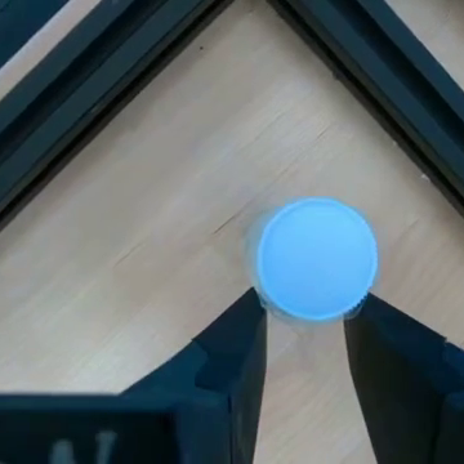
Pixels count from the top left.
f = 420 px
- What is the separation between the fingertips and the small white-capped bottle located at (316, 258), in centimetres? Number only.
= 2.8
